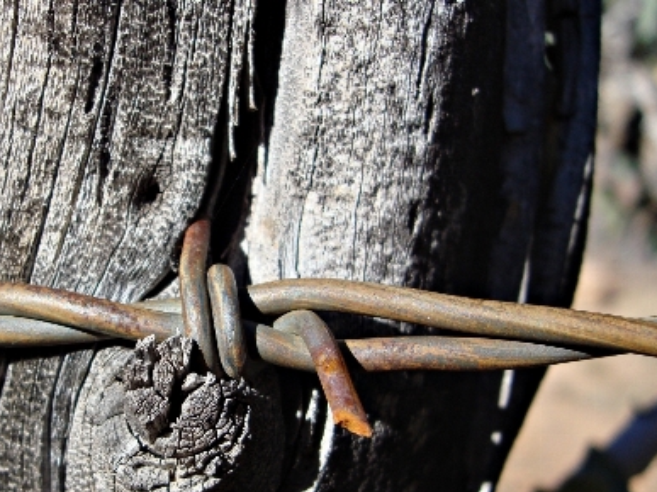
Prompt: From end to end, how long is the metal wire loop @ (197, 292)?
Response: Approximately 1.8 centimeters.

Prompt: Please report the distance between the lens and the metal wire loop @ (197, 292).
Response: Looks like 16.9 centimeters.

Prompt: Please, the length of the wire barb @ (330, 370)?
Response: around 1.7 centimeters

